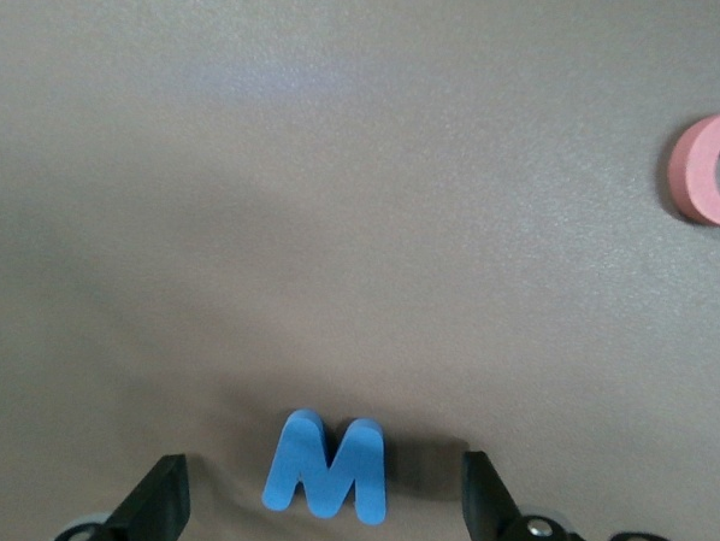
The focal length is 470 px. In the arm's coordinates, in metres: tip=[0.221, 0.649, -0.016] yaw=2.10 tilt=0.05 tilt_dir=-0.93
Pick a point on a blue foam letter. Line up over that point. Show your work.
Blue foam letter: at (301, 462)
Spot straight below the gripper: (326, 459)
Offset right in the picture ≈ -0.005 m
Offset up in the picture ≈ 0.009 m
Picture right, in the arm's axes = (cos(yaw), sin(yaw)) = (cos(2.10), sin(2.10)) = (-0.505, 0.863)
Picture up, in the arm's axes = (-sin(yaw), cos(yaw)) = (-0.863, -0.505)
Move = offset right * picture right + offset up * picture up = -0.005 * (-0.505, 0.863) + 0.009 * (-0.863, -0.505) = (-0.005, -0.009) m
Goal = tip + move = (0.221, 0.649) + (-0.005, -0.009) = (0.216, 0.640) m
Distance to move = sqrt((-0.005)^2 + (-0.009)^2) = 0.010 m
Already lined up (within 0.02 m)? 0.010 < 0.02, so yes
